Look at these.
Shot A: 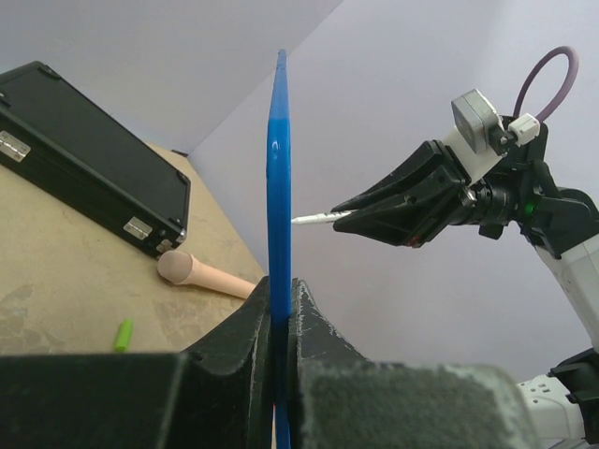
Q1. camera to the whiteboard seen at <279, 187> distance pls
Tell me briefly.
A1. It's about 9.1 centimetres away.

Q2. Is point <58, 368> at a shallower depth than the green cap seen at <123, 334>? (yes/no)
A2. Yes

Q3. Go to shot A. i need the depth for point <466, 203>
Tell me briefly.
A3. Point <466, 203> sits about 33.2 centimetres away.

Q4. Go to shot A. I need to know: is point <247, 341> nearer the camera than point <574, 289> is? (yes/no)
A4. Yes

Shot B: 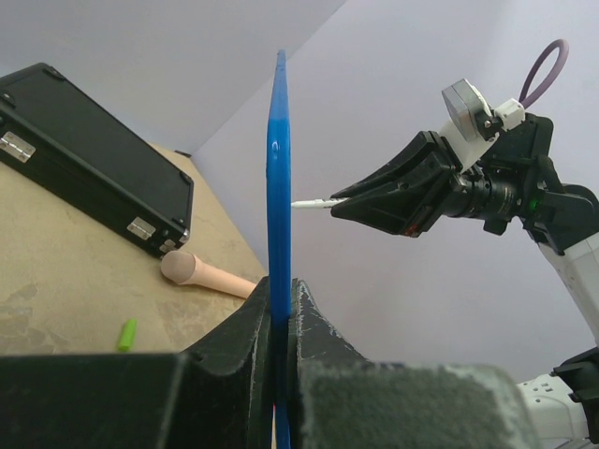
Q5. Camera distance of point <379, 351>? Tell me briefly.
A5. It's roughly 79.9 centimetres from the lens.

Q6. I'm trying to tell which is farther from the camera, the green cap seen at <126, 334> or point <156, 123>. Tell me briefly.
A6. Point <156, 123>, by depth.

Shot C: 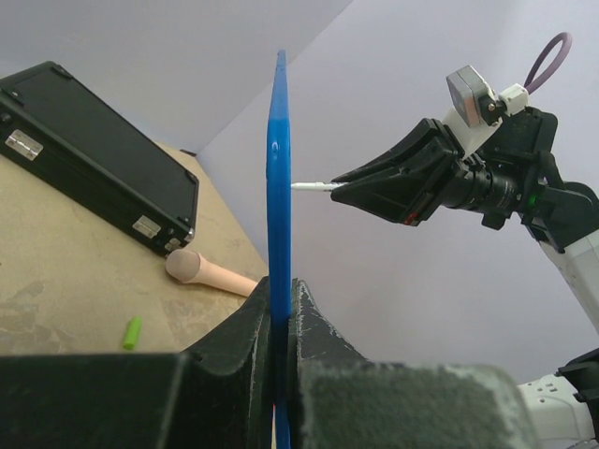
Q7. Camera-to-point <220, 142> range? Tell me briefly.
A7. Looks like 99.3 centimetres.

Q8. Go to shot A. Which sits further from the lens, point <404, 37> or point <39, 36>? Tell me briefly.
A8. Point <404, 37>, by depth.

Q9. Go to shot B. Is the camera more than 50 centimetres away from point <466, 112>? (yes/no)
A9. No

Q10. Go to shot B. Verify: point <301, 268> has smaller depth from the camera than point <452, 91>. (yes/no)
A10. No

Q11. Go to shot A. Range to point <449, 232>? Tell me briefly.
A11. Depth: 77.5 centimetres.

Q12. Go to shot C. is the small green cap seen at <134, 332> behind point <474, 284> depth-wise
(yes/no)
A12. No

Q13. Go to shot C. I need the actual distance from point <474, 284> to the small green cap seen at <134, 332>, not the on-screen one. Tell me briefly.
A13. About 63.2 centimetres.

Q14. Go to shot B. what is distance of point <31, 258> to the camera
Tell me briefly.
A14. I'd say 37.5 centimetres.

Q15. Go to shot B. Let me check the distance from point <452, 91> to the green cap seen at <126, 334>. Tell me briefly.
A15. The distance is about 41.8 centimetres.

